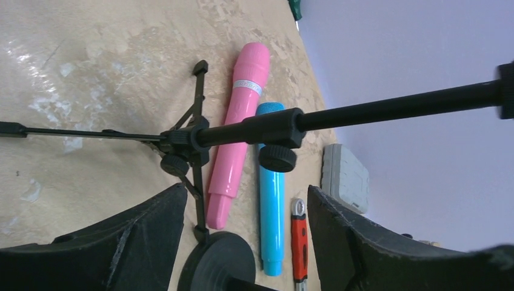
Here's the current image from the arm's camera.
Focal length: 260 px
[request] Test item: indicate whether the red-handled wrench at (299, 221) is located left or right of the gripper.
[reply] Right.
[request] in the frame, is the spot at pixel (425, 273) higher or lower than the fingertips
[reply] Lower.
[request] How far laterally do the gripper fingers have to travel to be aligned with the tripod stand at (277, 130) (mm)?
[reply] Right: 17mm.
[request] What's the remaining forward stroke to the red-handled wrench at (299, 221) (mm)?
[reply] About 115mm.
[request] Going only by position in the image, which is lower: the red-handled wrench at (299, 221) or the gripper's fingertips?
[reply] The red-handled wrench at (299, 221).
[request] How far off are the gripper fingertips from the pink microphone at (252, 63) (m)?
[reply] About 0.224m.
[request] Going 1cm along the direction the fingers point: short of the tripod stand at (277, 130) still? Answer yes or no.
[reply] Yes.
